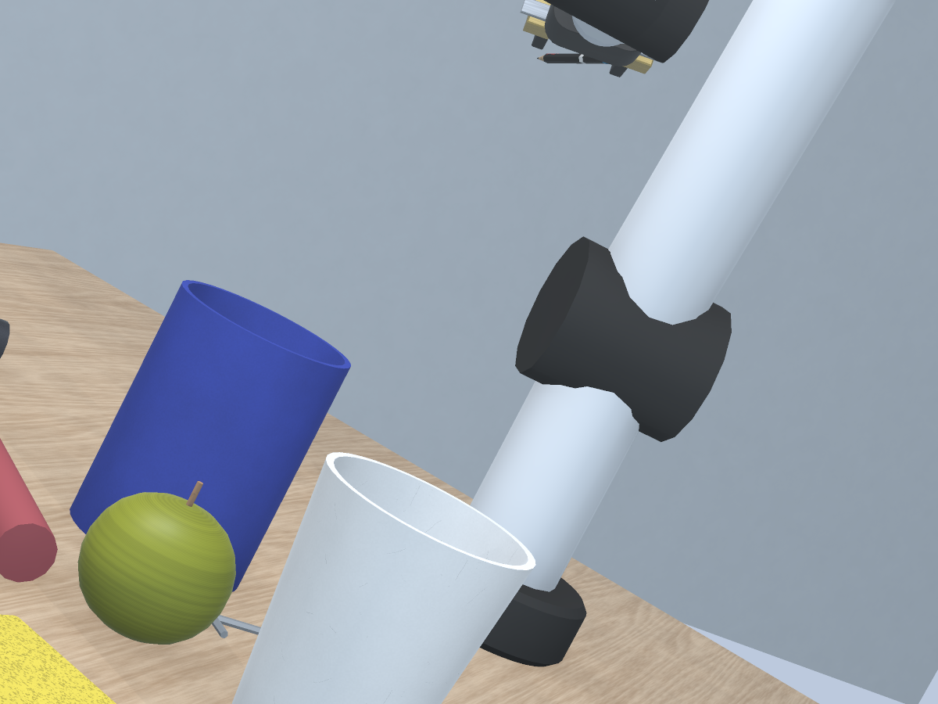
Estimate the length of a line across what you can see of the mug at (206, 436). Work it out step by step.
Physical size ≈ 8.2 cm
Edge pixels: (126, 396), (292, 479)
Size in pixels = √((292 − 126)² + (479 − 396)²) = 186 px
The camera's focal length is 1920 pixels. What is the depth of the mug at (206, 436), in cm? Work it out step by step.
Depth = focal length × physical size / size in pixels = 1920 × 8.2 / 186 = 84.6 cm
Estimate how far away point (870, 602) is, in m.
5.905
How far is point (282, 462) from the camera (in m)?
0.843
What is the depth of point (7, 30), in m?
4.237
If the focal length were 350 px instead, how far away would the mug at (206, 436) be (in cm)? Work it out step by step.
Depth = focal length × physical size / size in pixels = 350 × 8.2 / 186 = 15.4 cm
